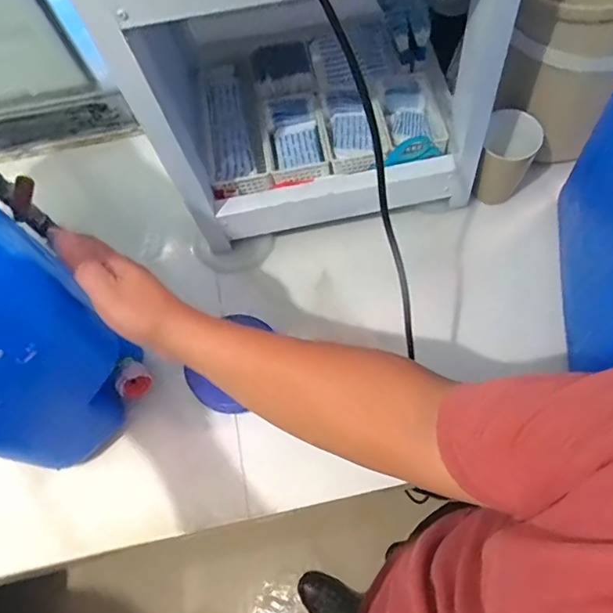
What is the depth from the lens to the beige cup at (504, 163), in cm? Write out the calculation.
Edge pixels: (520, 110), (494, 205)
True span parallel to the image plane ≈ 12.8 cm
Span in pixels = √((520 - 494)² + (205 - 110)²) = 98 px
Focal length ≈ 480 px
Distance from the camera = focal length × true span / span in pixels = 480 × 12.8 / 98 = 62.7 cm
